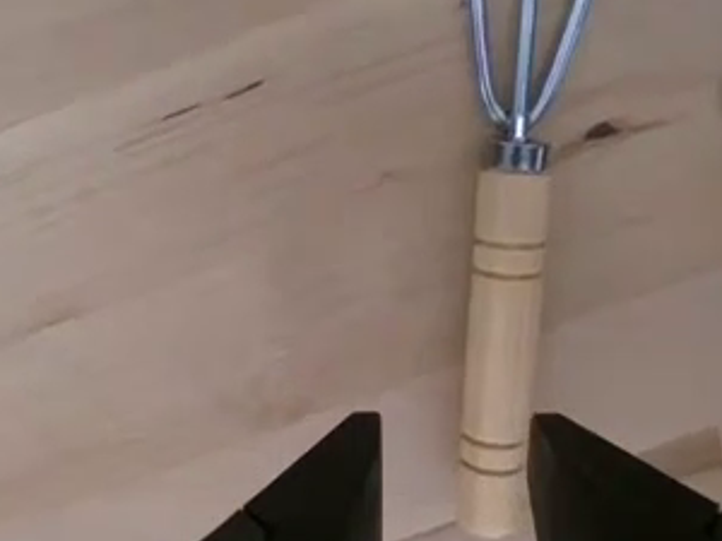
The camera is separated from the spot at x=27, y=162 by 18.7 centimeters.
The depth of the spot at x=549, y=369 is 20.7 centimeters.
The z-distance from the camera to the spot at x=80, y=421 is 20.5 centimeters.
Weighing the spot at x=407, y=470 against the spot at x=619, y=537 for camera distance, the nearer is the spot at x=619, y=537.
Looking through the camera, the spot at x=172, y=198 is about 19.0 centimeters away.
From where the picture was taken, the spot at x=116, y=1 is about 17.8 centimeters away.
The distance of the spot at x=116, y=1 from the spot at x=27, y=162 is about 4.3 centimeters.
